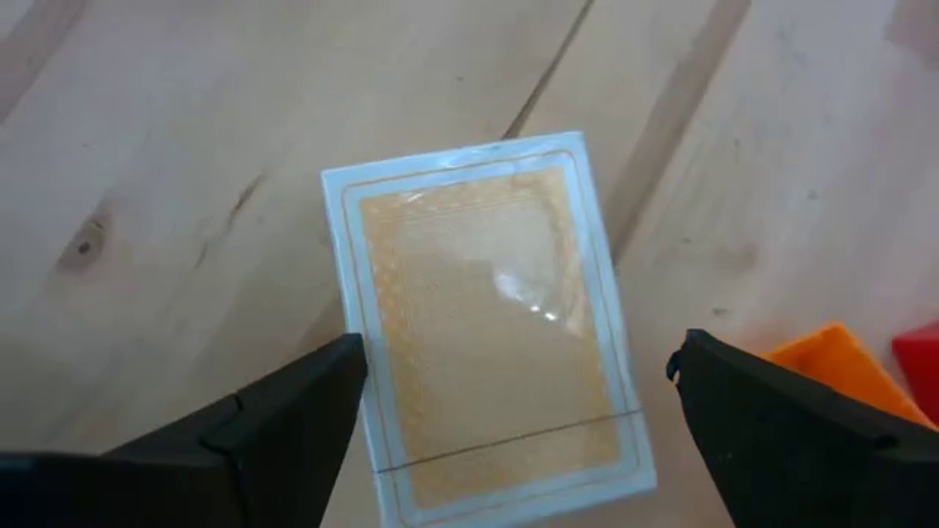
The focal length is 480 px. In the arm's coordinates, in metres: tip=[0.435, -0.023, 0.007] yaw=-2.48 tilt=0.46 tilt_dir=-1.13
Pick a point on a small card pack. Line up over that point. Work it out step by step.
Small card pack: pixel (489, 317)
Spot straight below the gripper: (515, 350)
Error right in the picture ≈ -0.007 m
Error up in the picture ≈ 0.008 m
Picture right, in the arm's axes = (cos(yaw), sin(yaw)) = (cos(-2.48), sin(-2.48)) = (-0.789, -0.614)
Picture up, in the arm's axes = (-sin(yaw), cos(yaw)) = (0.614, -0.789)
Move = error right × picture right + error up × picture up = -0.007 × (-0.789, -0.614) + 0.008 × (0.614, -0.789) = (0.010, -0.002) m
New position = tip + move = (0.435, -0.023) + (0.010, -0.002) = (0.445, -0.025) m
Length of the move = √(0.010² + (-0.002)²) = 0.010 m
Already lined up (within 0.02 m)? 0.010 < 0.02, so yes
